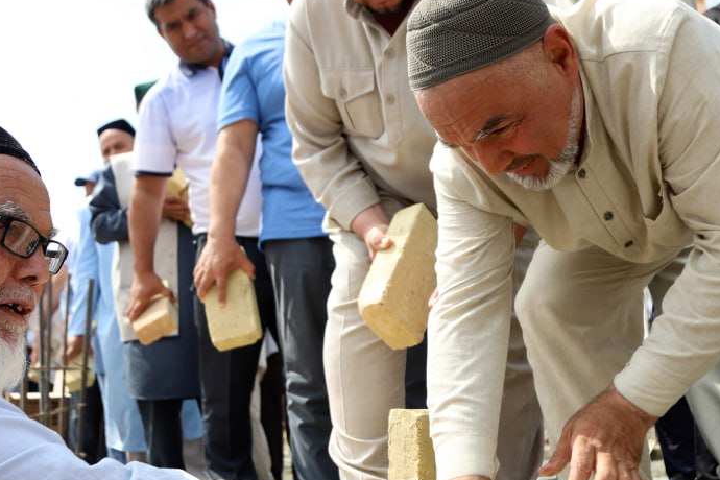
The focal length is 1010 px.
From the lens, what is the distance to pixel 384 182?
3531mm

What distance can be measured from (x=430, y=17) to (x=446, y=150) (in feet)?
1.62

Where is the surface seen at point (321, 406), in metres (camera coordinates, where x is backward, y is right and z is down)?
(-3.76, -0.14, 0.62)

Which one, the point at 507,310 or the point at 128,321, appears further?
the point at 128,321

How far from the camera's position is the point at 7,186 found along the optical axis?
1982 mm

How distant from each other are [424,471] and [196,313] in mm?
2227

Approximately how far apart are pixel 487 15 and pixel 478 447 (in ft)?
3.19

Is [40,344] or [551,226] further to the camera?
[40,344]

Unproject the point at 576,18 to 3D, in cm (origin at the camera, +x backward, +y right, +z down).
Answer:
(-255, 54, -55)

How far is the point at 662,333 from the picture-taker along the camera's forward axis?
7.57 feet

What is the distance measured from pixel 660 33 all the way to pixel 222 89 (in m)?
2.38

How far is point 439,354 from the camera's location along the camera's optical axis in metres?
2.53

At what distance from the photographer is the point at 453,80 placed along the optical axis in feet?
7.48

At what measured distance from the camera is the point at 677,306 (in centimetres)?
233

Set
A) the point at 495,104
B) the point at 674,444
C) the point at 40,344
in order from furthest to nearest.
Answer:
the point at 40,344
the point at 674,444
the point at 495,104

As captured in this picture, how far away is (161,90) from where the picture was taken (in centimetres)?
487

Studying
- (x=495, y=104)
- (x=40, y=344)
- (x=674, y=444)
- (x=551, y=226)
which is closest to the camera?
(x=495, y=104)

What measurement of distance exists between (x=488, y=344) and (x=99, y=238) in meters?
3.32

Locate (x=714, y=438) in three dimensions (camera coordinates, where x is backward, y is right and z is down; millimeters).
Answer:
(-3468, 1211, 680)

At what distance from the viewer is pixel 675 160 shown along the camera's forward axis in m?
2.39

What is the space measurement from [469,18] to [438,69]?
13cm

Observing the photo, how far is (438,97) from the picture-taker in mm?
2318

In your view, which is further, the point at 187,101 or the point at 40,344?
the point at 40,344
